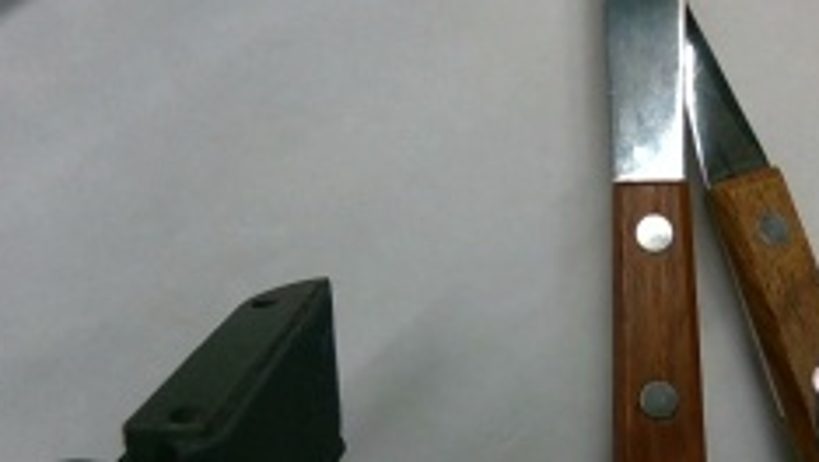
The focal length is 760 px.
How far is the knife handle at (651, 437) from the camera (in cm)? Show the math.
Physical size ≈ 1.4 cm
Edge pixels: (613, 438), (701, 436)
Apparent size = √((701 − 613)² + (438 − 436)²) = 88 px
Depth = focal length × physical size ÷ apparent size = 760 × 1.4 ÷ 88 = 12.1 cm
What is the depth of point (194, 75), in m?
0.133
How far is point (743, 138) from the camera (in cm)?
13.8
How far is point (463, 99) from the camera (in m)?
0.139
